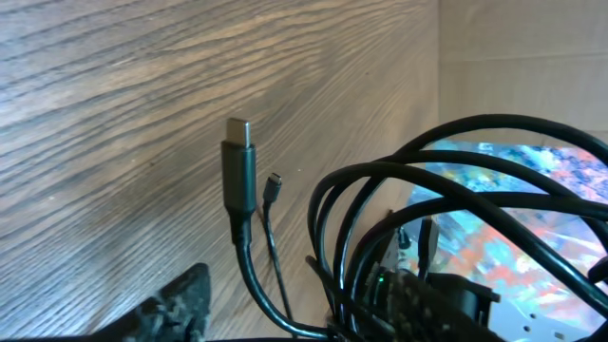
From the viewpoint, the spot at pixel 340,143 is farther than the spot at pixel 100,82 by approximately 22 cm.
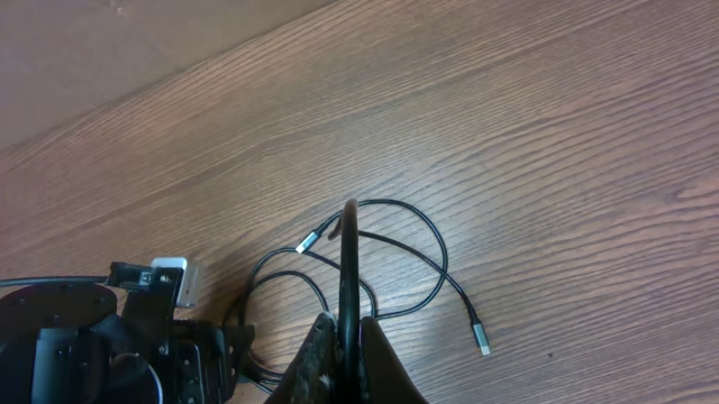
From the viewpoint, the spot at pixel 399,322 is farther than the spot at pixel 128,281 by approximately 8 cm.
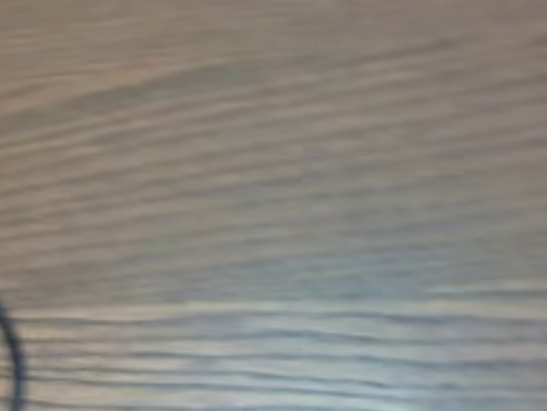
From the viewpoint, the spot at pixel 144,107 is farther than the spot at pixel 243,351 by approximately 6 cm.
